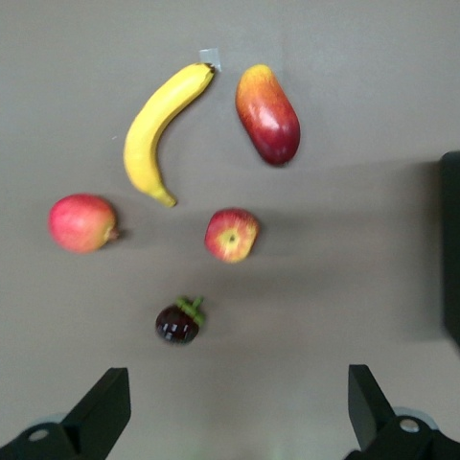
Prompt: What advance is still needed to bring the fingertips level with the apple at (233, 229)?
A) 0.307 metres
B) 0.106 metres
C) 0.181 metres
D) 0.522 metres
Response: A

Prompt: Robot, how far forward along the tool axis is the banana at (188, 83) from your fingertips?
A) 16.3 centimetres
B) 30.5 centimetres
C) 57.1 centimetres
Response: B

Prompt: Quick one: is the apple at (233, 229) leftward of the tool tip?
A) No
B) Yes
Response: B

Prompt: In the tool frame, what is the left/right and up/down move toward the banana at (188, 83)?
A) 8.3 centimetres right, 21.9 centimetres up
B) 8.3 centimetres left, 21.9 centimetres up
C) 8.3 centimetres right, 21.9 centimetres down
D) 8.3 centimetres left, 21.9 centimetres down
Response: B

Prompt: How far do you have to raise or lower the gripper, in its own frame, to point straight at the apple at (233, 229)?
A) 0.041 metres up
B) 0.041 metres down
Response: A

